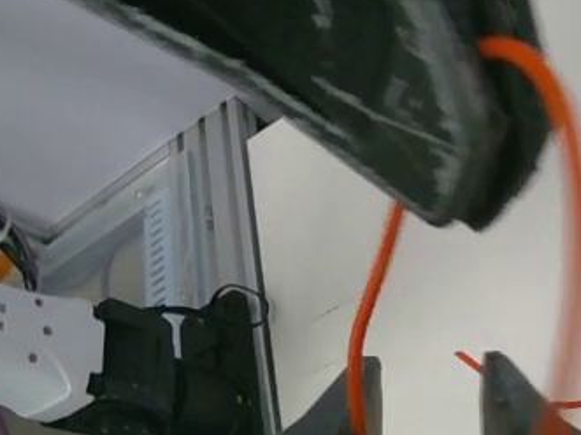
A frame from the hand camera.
* **depth at the spot at pixel (471, 278):** 494 millimeters
* **the spot at pixel (330, 313) distance to camera:** 567 millimeters
* **farther of the spot at pixel (457, 111) and the spot at pixel (518, 383):** the spot at pixel (518, 383)
* **the spot at pixel (318, 62) z distance from camera:** 92 millimeters
* **the spot at pixel (313, 111) camera depth:** 95 millimeters
